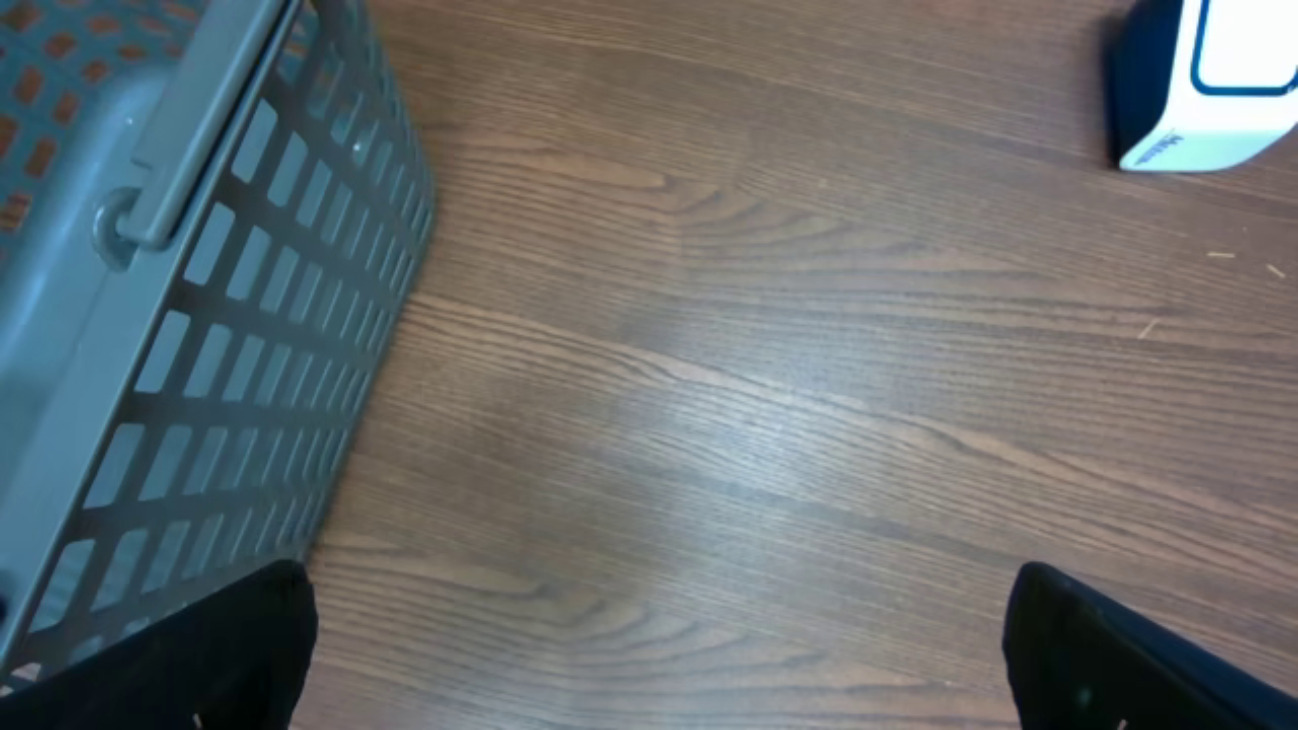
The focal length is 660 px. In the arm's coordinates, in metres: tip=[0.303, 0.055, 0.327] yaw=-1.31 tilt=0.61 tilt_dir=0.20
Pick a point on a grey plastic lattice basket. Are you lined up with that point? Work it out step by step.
Grey plastic lattice basket: pixel (218, 179)
Where the gripper would land, going straight down: (625, 498)
Offset right in the picture ≈ -0.123 m
Offset up in the picture ≈ 0.100 m
Picture right, in the arm's axes = (cos(yaw), sin(yaw)) = (cos(-1.31), sin(-1.31)) = (0.258, -0.966)
Picture up, in the arm's axes = (-sin(yaw), cos(yaw)) = (0.966, 0.258)
Move = offset right * picture right + offset up * picture up = -0.123 * (0.258, -0.966) + 0.100 * (0.966, 0.258) = (0.065, 0.145) m
Target = tip + move = (0.303, 0.055) + (0.065, 0.145) = (0.368, 0.200) m
Length of the move = sqrt(0.065^2 + 0.145^2) = 0.159 m
Lined up (within 0.02 m)? 0.159 >= 0.02, so no
